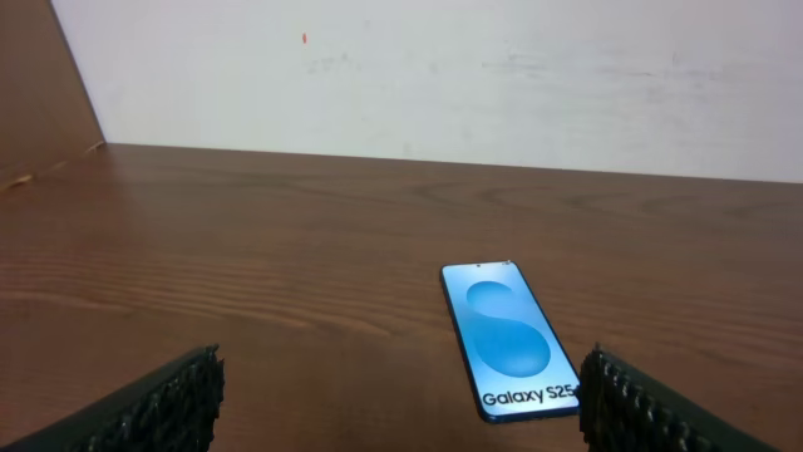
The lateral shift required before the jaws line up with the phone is 8.3 cm right.
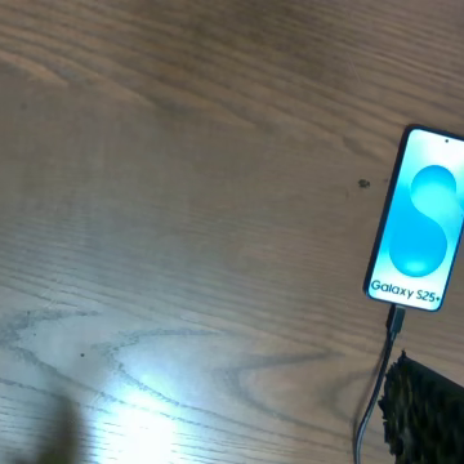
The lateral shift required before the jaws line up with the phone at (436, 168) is 22.6 cm right.
